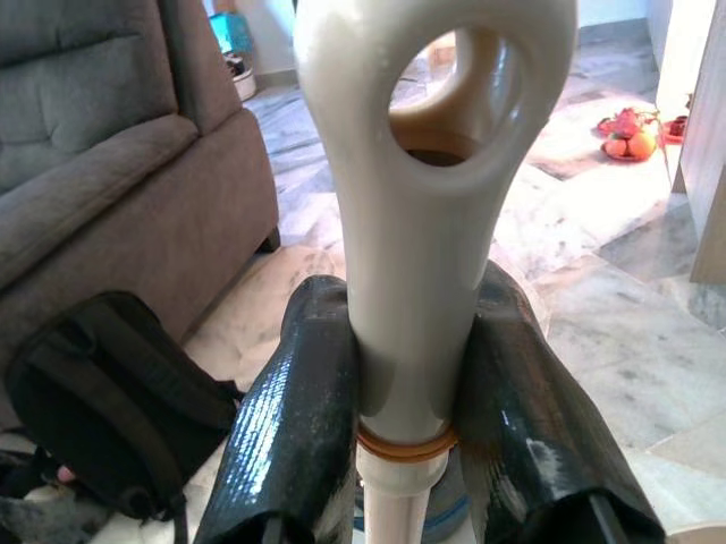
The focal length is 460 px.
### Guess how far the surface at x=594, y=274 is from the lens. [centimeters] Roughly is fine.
Approximately 112 cm

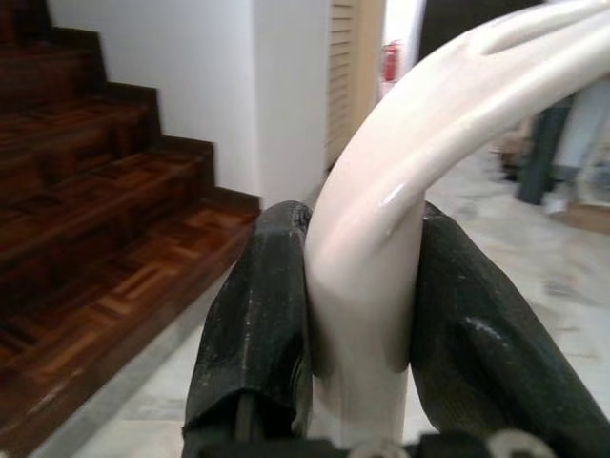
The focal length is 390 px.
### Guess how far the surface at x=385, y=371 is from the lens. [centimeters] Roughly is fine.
Approximately 7 cm

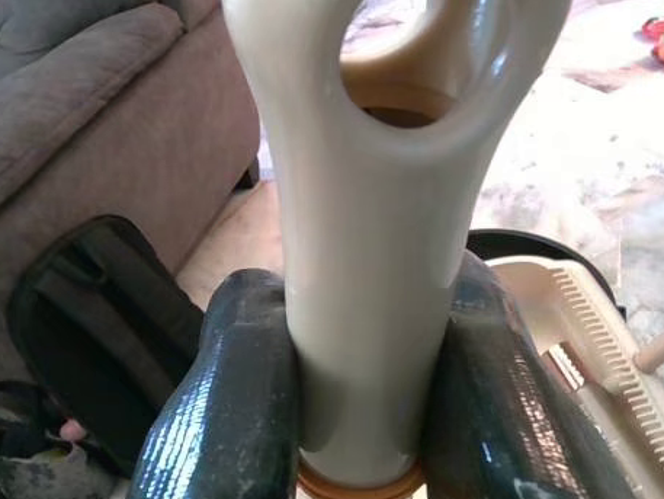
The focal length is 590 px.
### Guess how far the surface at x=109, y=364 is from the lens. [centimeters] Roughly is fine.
Approximately 86 cm

